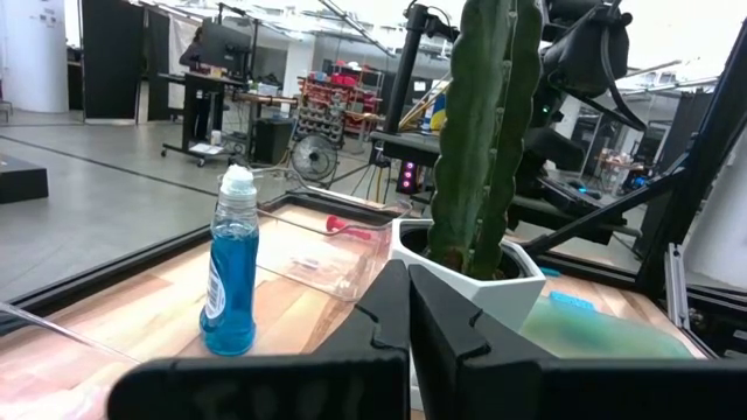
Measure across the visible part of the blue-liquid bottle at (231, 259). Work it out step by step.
Actual size: about 3.7 cm
Opposite edges: (209, 259), (256, 261)
Size in the image = sqrt((256 - 209)^2 + (261 - 259)^2) = 47 px
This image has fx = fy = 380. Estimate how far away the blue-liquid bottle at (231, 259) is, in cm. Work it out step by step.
Depth = focal length * actual size / size in the image = 380 * 3.7 / 47 = 29.9 cm
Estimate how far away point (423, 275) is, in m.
0.10
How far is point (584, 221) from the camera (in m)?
0.66
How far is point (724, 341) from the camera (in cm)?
63.1
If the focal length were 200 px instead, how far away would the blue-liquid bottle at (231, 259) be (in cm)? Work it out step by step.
Depth = focal length * actual size / size in the image = 200 * 3.7 / 47 = 15.7 cm
